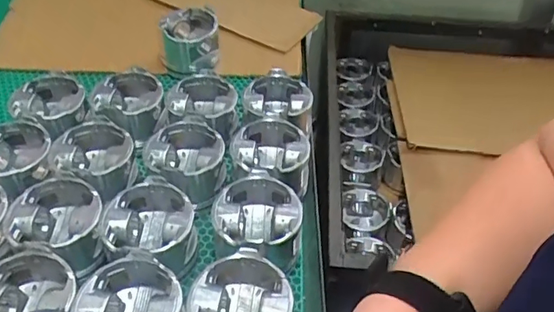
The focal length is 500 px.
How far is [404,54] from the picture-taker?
215.0cm

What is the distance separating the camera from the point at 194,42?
86.6 centimetres

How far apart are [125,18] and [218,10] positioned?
0.309 meters

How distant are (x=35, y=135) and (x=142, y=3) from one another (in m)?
0.784

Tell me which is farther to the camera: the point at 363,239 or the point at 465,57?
the point at 465,57

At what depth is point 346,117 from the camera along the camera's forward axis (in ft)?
4.938

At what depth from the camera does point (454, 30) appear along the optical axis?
8.277 ft

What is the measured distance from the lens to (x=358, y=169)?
1251mm

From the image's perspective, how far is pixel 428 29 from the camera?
235.5cm

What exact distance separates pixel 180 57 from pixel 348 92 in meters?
0.875

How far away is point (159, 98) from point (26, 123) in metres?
0.187

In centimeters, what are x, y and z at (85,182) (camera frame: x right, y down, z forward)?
(-23.0, 3.2, 59.9)

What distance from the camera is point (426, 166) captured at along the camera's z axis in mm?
1238

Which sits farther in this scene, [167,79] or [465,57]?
[465,57]

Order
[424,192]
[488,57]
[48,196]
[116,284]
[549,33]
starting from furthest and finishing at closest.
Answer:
[488,57] → [549,33] → [424,192] → [48,196] → [116,284]

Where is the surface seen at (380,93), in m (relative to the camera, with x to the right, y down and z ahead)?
(0.358, -0.215, 1.718)

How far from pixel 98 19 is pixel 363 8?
133.4 cm

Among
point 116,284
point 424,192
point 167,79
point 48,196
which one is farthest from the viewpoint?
point 424,192

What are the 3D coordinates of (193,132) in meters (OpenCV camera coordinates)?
(-0.116, -0.033, 0.697)

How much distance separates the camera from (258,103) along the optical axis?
76.6 centimetres

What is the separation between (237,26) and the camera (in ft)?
5.117

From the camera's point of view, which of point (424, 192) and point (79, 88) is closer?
point (79, 88)

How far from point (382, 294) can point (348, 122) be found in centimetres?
120.1
